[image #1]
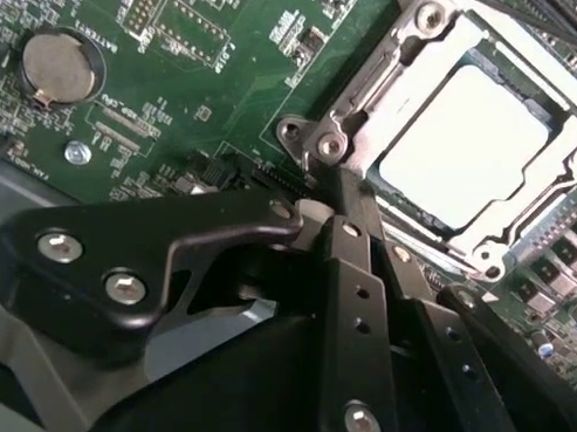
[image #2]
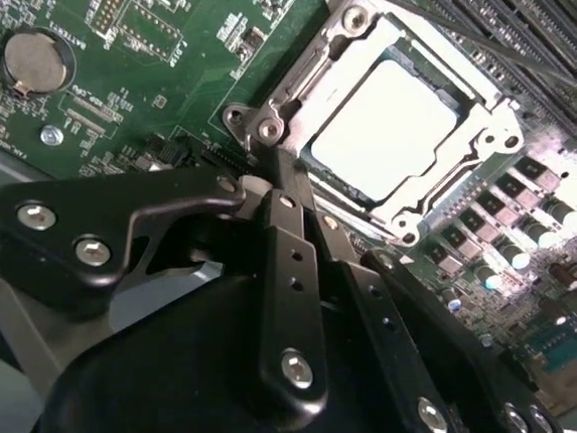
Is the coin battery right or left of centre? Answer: left
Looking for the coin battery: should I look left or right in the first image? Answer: left
